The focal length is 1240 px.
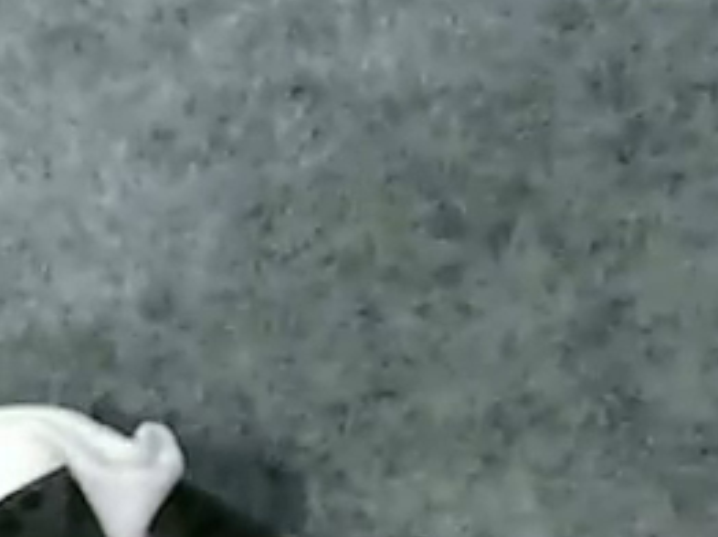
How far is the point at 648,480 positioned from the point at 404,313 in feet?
0.100

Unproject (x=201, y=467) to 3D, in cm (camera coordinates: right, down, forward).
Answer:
(-1.6, 2.1, 13.0)

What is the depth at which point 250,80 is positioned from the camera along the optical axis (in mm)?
124

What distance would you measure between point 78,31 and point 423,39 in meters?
0.034

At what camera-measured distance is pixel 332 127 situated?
12.5 cm

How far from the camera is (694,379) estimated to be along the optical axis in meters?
0.130

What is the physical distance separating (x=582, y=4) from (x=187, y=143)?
4.0 cm

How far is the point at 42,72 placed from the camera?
0.403ft

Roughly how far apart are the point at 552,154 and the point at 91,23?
0.047 metres

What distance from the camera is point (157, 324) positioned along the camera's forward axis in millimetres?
127

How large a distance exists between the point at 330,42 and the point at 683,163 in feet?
0.118

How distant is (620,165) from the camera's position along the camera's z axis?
0.127m

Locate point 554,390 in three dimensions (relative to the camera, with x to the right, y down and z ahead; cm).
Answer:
(2.0, 1.2, 13.0)

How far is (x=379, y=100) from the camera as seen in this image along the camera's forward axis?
0.125 metres

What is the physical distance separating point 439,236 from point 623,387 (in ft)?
0.079

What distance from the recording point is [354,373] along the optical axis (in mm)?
129

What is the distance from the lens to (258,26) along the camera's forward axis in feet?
0.404

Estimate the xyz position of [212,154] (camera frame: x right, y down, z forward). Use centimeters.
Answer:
(-1.5, -1.1, 12.5)
